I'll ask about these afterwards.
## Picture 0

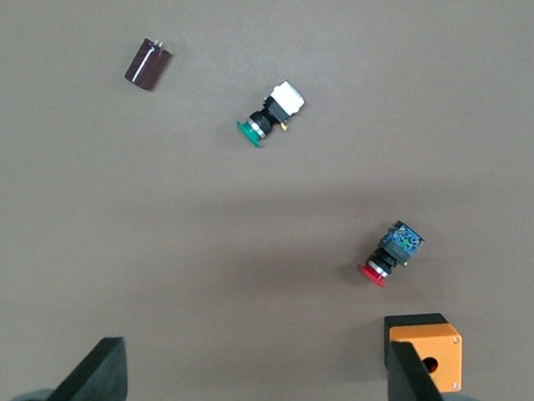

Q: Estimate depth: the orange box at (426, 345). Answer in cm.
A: 51.3 cm
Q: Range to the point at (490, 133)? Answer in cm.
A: 52.9 cm
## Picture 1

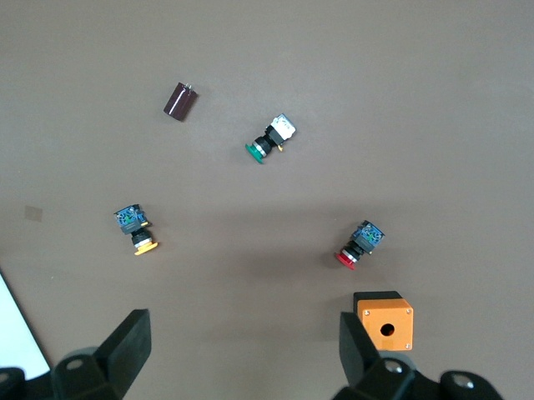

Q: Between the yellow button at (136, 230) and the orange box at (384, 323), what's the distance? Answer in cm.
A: 41.8 cm
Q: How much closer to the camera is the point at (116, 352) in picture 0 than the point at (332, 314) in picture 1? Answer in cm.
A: 41.1 cm
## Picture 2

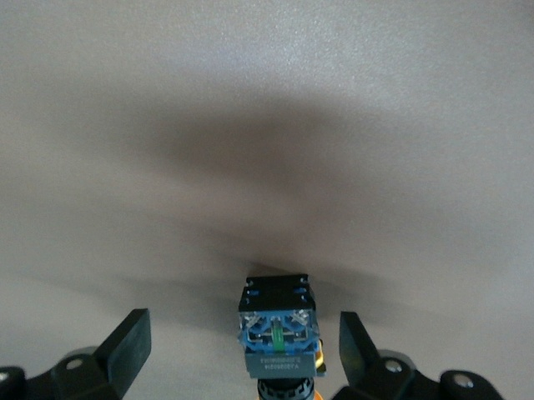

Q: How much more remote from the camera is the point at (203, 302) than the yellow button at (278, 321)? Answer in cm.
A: 3.0 cm
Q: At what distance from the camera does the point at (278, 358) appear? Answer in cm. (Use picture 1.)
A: 57.1 cm
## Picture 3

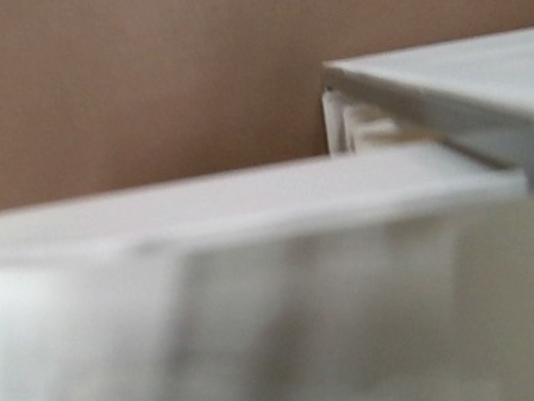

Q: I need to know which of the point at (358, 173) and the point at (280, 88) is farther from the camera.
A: the point at (280, 88)
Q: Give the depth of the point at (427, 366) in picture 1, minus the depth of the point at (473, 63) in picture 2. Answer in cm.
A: 43.7 cm
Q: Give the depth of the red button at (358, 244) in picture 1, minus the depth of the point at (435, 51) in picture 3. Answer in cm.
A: 14.0 cm
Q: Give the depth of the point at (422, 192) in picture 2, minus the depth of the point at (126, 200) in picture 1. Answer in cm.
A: -39.0 cm
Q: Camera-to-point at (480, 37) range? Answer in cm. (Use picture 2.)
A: 12.7 cm
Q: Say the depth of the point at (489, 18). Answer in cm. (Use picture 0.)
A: 50.6 cm
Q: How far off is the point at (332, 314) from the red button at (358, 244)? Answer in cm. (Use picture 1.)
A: 13.9 cm
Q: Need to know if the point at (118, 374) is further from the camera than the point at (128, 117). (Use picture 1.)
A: no
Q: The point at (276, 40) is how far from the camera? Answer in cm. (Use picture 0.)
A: 51.8 cm
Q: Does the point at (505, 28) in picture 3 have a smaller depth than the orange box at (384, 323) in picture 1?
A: yes
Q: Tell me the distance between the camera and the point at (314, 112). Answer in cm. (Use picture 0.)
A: 53.1 cm
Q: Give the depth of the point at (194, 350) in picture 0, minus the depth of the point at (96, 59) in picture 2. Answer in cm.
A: 45.0 cm
